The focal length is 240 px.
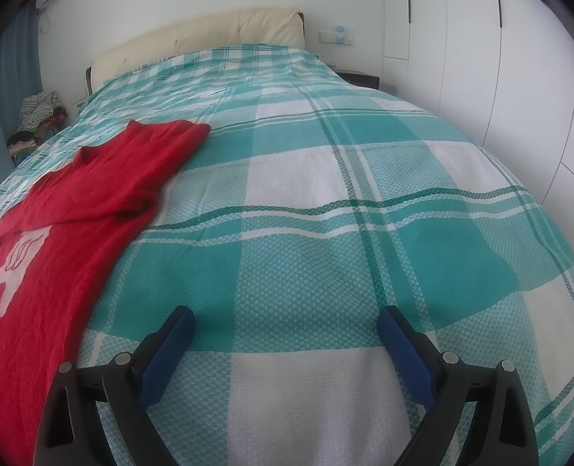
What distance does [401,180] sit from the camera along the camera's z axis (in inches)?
6.58

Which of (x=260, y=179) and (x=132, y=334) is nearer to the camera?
(x=132, y=334)

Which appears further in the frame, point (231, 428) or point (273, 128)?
point (273, 128)

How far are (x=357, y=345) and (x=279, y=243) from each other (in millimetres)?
71

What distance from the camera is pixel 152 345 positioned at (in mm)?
70

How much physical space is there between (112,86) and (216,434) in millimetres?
1840

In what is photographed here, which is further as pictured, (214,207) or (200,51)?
(200,51)

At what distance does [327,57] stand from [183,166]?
1750mm

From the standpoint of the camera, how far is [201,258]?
131mm

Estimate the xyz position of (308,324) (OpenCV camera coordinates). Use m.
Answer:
(0.010, 0.041, 0.100)

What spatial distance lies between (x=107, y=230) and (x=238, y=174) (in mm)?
120

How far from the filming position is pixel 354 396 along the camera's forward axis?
0.072m

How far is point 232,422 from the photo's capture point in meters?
0.069

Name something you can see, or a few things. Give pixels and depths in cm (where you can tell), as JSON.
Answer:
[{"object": "headboard", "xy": [197, 45]}, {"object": "teal-and-white checked bedspread", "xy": [320, 248], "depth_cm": 13.2}, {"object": "red knit sweater", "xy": [71, 225]}]

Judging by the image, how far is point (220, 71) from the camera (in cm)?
98.7

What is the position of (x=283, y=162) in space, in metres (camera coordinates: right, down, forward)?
(-0.003, -0.061, 0.198)

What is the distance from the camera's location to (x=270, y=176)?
187mm

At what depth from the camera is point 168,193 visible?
0.189 meters
